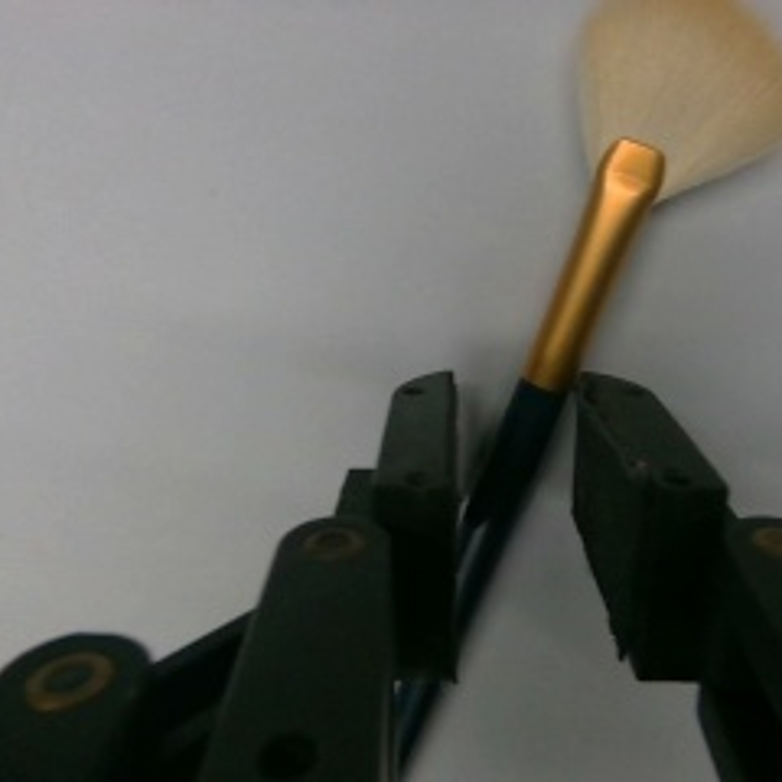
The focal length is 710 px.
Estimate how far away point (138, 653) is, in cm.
5.6
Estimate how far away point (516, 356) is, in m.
0.107
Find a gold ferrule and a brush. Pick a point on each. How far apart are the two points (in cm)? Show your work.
Gold ferrule: pixel (627, 187), depth ≈ 9.5 cm
Brush: pixel (689, 86), depth ≈ 9.3 cm
Offset in the image plane ≈ 1.5 cm
Depth offset = 9.5 - 9.3 = 0.2 cm
Straight-line distance = sqrt(offset in the image plane^2 + depth offset^2) = sqrt(1.5^2 + 0.2^2) = 1.5 cm
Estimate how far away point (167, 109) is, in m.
0.107
